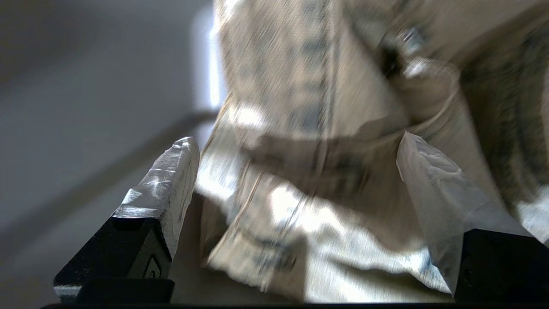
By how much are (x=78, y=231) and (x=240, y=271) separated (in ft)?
0.751

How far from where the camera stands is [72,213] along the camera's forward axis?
1.046 ft

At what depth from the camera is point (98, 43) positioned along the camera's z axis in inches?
9.96

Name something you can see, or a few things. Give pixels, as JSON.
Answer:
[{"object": "clothes", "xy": [309, 128]}]

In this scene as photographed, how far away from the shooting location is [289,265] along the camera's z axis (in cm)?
21.3

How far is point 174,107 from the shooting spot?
0.256 meters

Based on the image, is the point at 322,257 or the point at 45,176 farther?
the point at 45,176

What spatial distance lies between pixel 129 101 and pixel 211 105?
0.085 meters

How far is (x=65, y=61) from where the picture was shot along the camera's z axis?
10.50 inches

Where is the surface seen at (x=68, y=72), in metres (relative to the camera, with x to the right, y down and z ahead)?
(-0.203, -0.079, 0.270)

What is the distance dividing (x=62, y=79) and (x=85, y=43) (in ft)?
0.161

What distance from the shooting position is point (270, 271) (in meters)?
0.219

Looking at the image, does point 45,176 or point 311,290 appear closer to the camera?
point 311,290

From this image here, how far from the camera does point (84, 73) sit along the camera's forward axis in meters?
0.266

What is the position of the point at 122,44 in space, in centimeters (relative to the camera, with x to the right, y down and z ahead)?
(-13.8, -9.8, 24.8)

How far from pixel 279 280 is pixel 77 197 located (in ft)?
0.834

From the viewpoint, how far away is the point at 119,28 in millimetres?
244
